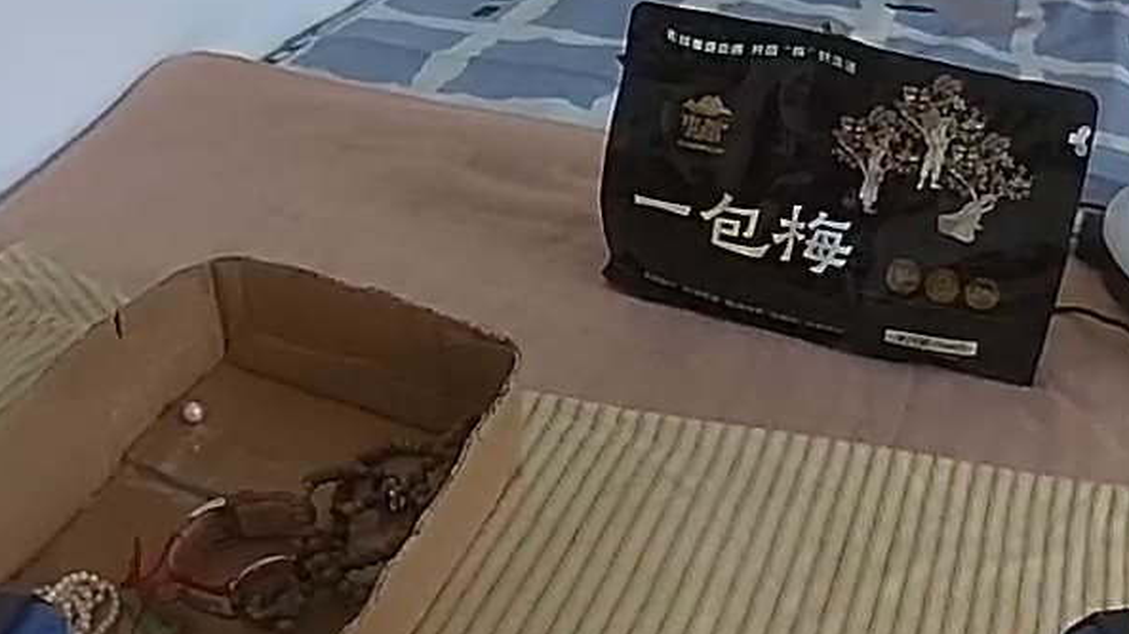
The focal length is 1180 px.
- If a hook dragged the black snack bag located at 791,179 horizontally until it lined up with the picture's centre, would it move left or right?
- left
- If this photo were printed on thin paper, held up to a light and viewed from the back, on which side would the black snack bag located at 791,179 be: right or left?
- left
- Would lifting the cardboard box located at 305,368 straight up in the picture leave it on the left side of the image?
- yes
